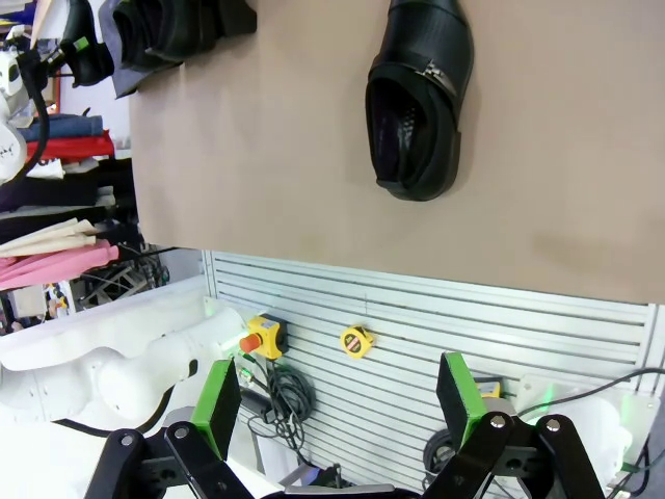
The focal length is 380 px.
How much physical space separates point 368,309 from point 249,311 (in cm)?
35.1

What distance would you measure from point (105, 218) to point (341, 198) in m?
1.60

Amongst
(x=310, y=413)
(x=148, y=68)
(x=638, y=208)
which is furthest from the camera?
(x=310, y=413)

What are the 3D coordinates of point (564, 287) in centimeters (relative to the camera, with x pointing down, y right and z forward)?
(3.4, 24.6, 34.9)

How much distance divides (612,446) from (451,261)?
0.37 m

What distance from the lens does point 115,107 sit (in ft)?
10.12

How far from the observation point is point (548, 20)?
287 millimetres

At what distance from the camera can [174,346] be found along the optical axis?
0.79 metres

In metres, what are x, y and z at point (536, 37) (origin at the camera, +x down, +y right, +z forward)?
(-0.222, 0.208, 0.301)

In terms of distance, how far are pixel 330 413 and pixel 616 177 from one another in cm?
74.8

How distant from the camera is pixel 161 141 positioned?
0.76 metres

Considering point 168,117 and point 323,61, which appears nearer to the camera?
point 323,61

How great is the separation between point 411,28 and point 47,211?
66.90 inches

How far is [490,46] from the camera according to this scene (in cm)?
33.4

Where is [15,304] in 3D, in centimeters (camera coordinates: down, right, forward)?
(45.4, -296.8, 260.3)

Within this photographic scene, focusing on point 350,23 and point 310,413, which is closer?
point 350,23

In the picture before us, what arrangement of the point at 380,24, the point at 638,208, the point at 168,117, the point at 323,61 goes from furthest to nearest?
the point at 168,117 → the point at 323,61 → the point at 380,24 → the point at 638,208

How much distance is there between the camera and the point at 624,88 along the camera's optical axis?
26.1 centimetres

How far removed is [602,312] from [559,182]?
0.778ft

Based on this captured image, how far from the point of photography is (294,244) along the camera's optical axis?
57.5 cm

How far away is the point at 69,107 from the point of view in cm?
427.2

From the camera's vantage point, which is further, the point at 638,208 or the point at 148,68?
the point at 148,68

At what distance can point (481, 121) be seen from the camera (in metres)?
0.36
